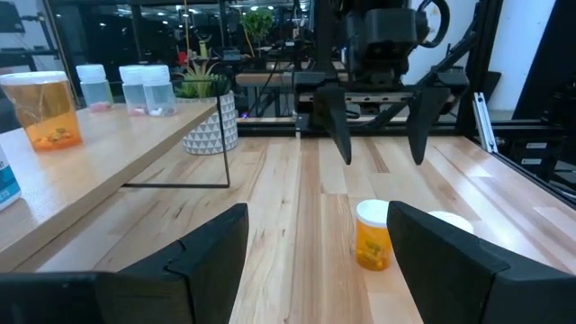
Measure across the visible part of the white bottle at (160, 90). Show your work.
True size ≈ 3.3 cm
Endpoints: (145, 93), (172, 88)
Size in the image = √((172 − 145)² + (93 − 88)²) = 27 px
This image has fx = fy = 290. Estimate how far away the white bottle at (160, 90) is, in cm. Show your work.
Depth = focal length × true size ÷ size in the image = 290 × 3.3 ÷ 27 = 35.4 cm
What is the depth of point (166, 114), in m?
0.378
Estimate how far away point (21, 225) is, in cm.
15.8
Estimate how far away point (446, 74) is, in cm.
29.6
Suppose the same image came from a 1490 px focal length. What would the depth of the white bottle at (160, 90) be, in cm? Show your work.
Depth = focal length × true size ÷ size in the image = 1490 × 3.3 ÷ 27 = 182.1 cm
